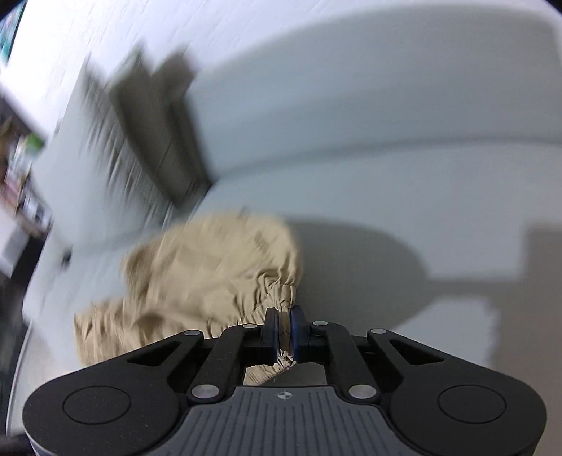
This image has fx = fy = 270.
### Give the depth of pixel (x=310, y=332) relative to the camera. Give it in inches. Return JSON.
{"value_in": 3.8}

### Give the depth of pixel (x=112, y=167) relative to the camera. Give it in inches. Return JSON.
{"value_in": 18.2}

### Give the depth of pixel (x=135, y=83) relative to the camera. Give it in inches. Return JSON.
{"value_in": 17.7}

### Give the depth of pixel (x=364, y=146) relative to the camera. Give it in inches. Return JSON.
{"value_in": 16.9}

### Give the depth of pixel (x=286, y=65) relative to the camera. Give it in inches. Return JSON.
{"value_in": 15.9}

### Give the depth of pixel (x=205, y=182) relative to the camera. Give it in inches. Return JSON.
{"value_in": 23.8}

